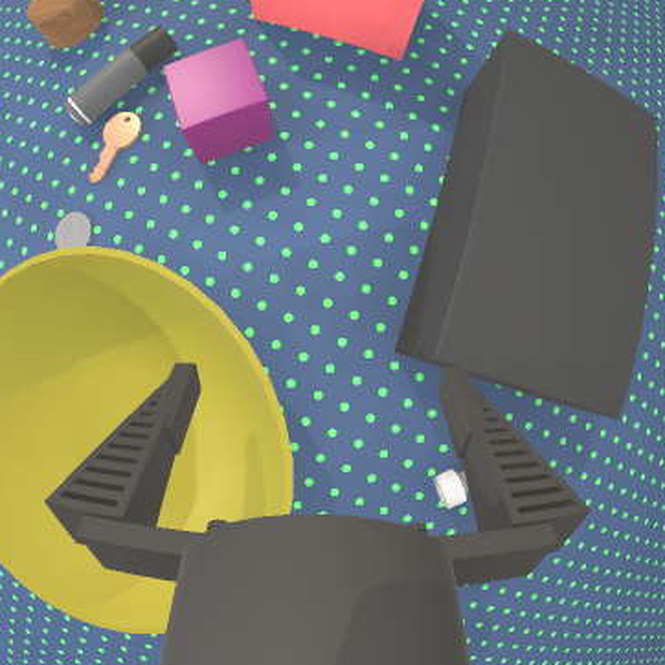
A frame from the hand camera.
estimated depth of the cylinder @ 65,11 (m) = 0.16
the cylinder @ 65,11 distance from pixel 35,46 (m) = 0.05
depth order the box @ 541,234 vs the battery @ 120,76 - farther = battery
additional distance the bowl @ 72,390 beyond the cube @ 219,101 (m) = 0.03
